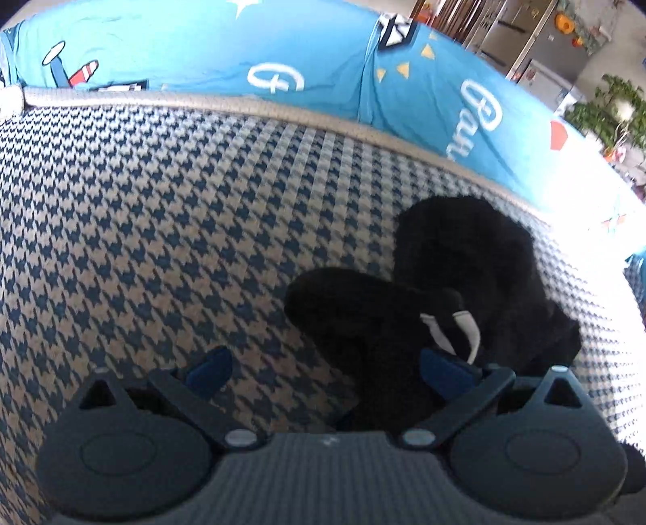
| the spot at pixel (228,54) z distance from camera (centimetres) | 30.1 |
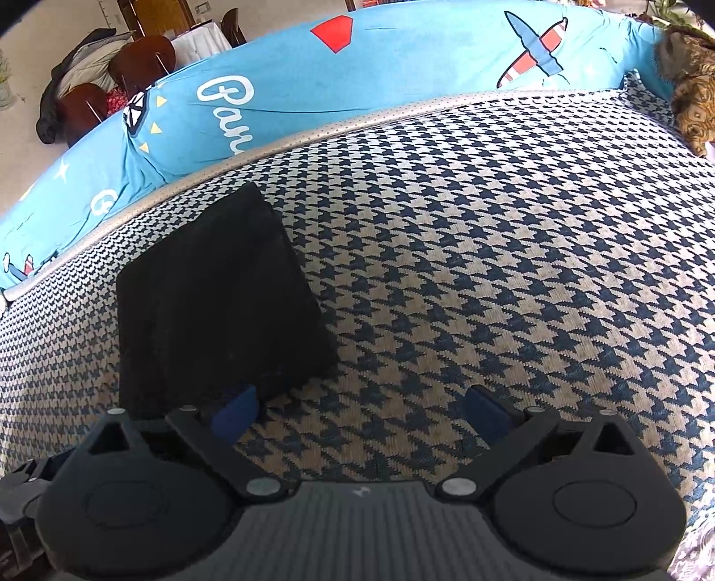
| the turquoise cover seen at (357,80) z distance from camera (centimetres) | 38.8 |
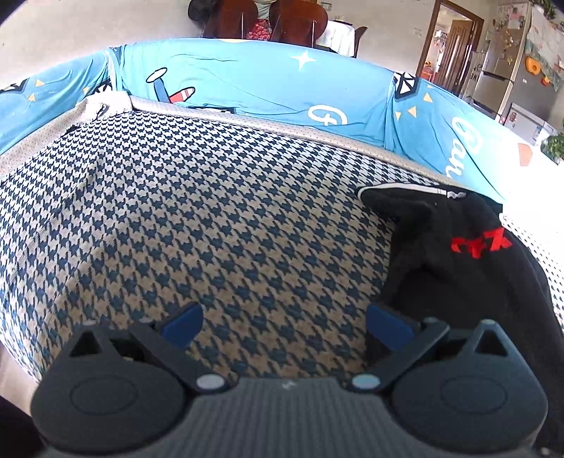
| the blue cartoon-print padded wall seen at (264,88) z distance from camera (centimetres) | 46.6 |
